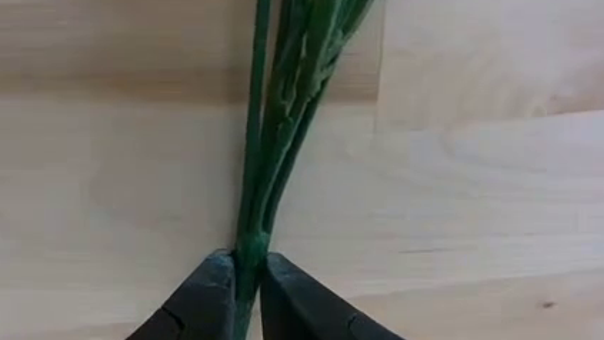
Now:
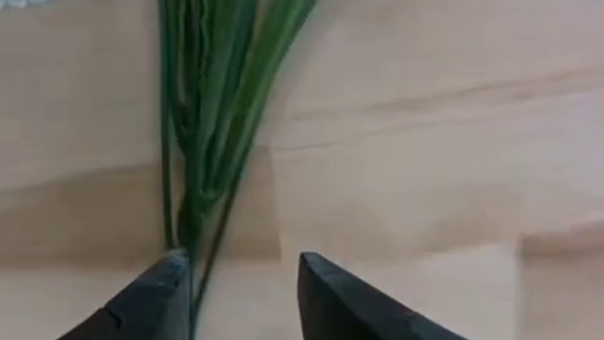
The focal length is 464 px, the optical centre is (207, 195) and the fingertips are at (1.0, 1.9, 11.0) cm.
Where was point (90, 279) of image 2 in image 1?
[122, 109]
